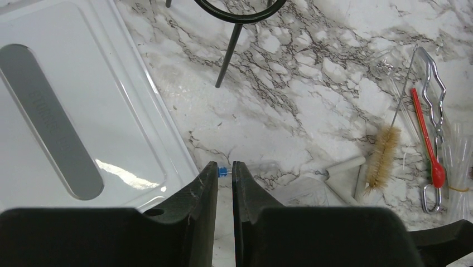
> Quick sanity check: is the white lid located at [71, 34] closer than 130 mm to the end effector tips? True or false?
false
